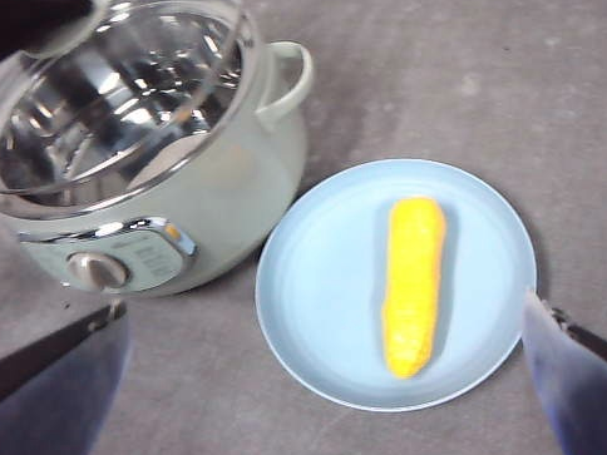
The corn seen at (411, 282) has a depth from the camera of 377 millimeters.
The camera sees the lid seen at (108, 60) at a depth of 502 millimeters.
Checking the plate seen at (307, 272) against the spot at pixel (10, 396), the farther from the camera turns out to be the plate seen at (307, 272).
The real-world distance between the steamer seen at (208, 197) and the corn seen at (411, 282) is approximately 149 millimeters.
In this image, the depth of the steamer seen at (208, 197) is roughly 388 millimeters.
